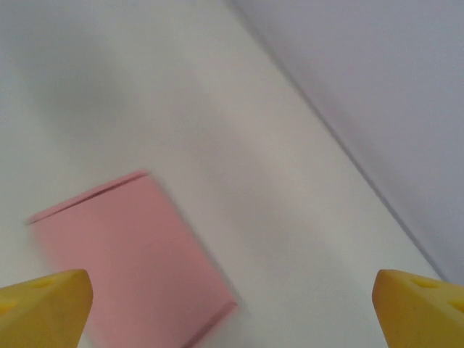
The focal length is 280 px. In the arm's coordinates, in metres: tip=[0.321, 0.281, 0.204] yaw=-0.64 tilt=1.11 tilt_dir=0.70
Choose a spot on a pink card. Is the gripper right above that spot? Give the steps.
Pink card: pixel (162, 296)
Where the gripper would land: (142, 333)
Error right in the image ≈ 0.012 m
Error up in the image ≈ 0.030 m
Image right, in the arm's axes = (cos(yaw), sin(yaw)) = (cos(-0.64), sin(-0.64)) = (0.802, -0.597)
Image up, in the arm's axes = (-sin(yaw), cos(yaw)) = (0.597, 0.802)
Move = error right * image right + error up * image up = 0.012 * (0.802, -0.597) + 0.030 * (0.597, 0.802) = (0.028, 0.017) m
Goal = tip + move = (0.321, 0.281) + (0.028, 0.017) = (0.349, 0.298) m
Distance to move = sqrt(0.028^2 + 0.017^2) = 0.033 m
Lined up (within 0.02 m)? 0.033 >= 0.02, so no
